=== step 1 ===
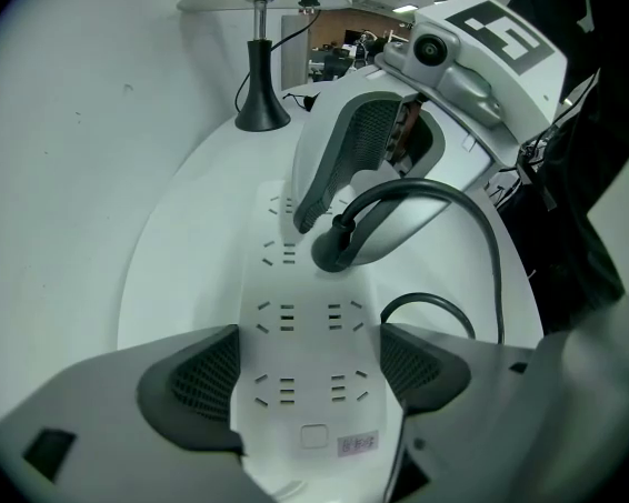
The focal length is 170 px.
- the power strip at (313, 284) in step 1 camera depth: 9.6 cm
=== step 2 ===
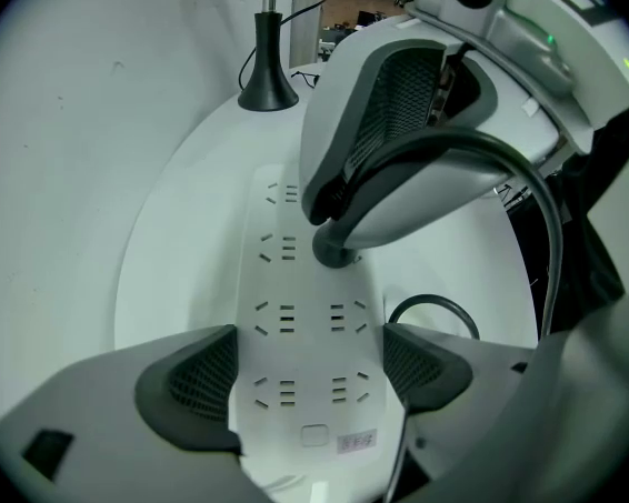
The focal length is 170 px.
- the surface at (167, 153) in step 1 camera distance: 15.2 cm
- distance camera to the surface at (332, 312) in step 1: 9.2 cm
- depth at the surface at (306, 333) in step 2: 8.6 cm
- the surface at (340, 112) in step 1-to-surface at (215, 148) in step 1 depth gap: 13.7 cm
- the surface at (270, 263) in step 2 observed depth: 9.8 cm
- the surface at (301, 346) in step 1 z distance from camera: 8.1 cm
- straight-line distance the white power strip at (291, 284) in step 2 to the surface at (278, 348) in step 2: 3.5 cm
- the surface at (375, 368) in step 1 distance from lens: 8.1 cm
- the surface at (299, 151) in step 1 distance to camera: 7.6 cm
